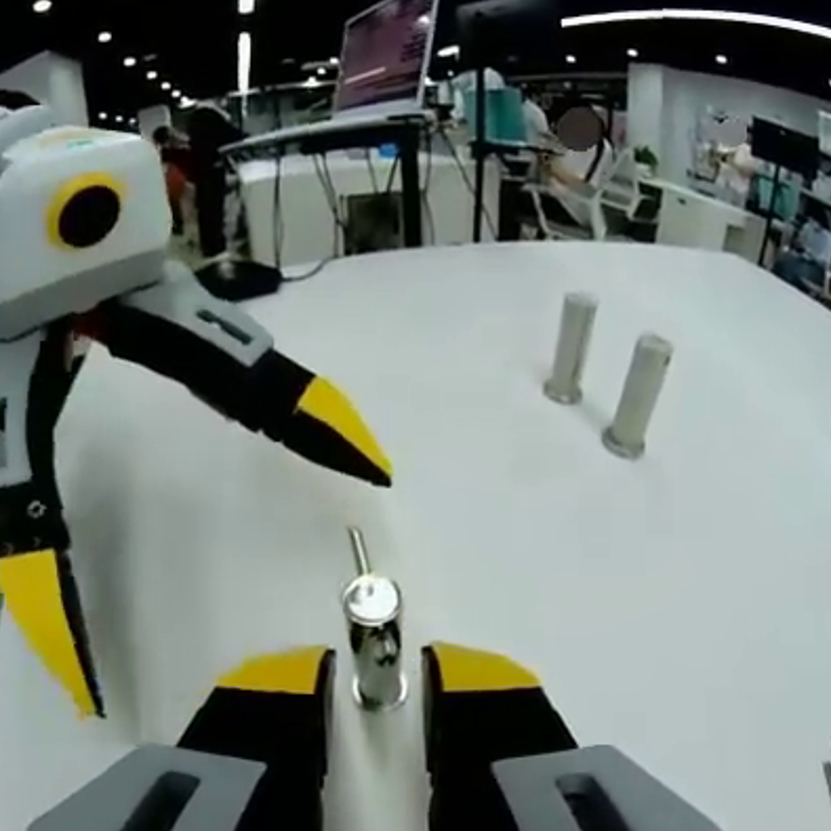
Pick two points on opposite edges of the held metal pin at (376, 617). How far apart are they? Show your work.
True span ≈ 1.2 cm
Opposite edges: (346, 619), (401, 616)
Apparent span = √((401 - 346)² + (619 - 616)²) = 55 px
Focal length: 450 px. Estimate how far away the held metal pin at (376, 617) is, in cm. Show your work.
Distance from the camera = focal length · true span / apparent span = 450 · 1.2 / 55 = 9.8 cm
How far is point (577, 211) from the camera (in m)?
1.763
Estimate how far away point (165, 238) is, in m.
0.140
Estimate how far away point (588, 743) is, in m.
0.109
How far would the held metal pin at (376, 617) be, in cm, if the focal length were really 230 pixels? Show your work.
Distance from the camera = focal length · true span / apparent span = 230 · 1.2 / 55 = 5.0 cm
